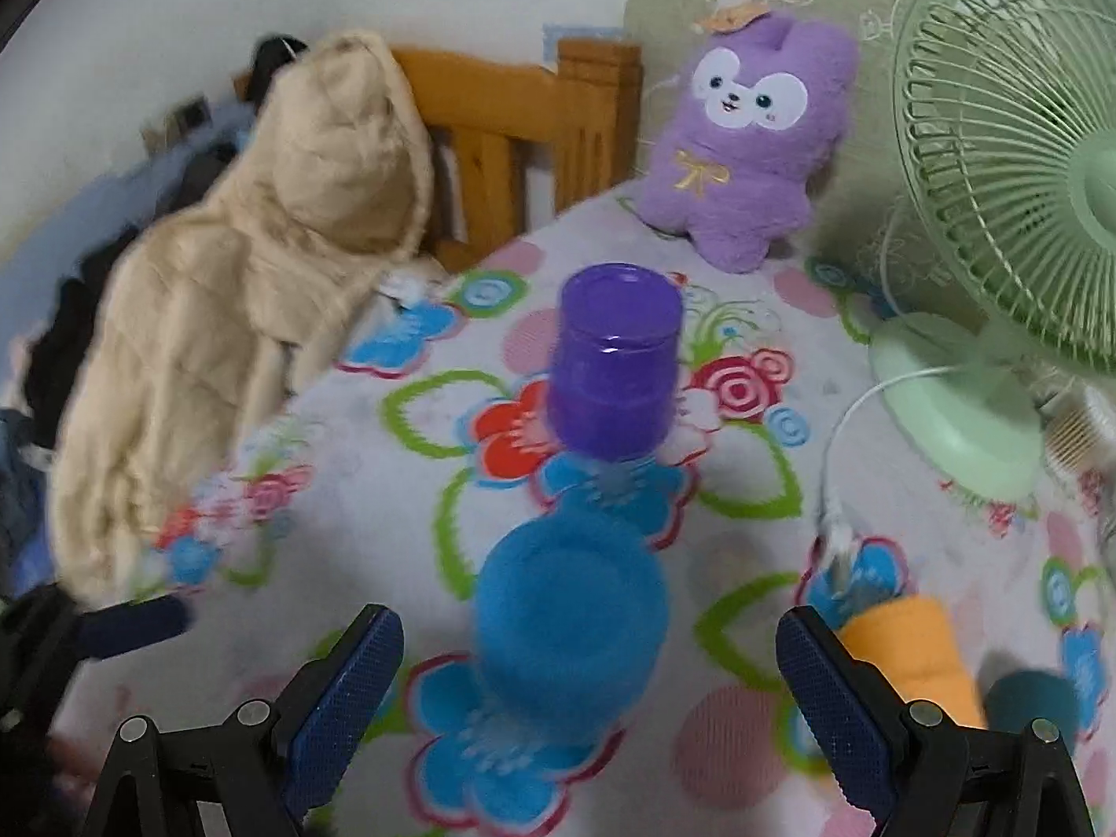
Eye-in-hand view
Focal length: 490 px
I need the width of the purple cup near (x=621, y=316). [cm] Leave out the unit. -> 5.4
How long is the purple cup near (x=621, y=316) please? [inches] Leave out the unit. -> 3.7
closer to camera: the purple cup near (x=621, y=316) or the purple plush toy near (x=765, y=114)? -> purple cup
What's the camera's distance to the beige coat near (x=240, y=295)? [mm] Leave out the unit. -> 364
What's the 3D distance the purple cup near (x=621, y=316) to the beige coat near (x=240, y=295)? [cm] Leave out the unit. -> 41.7
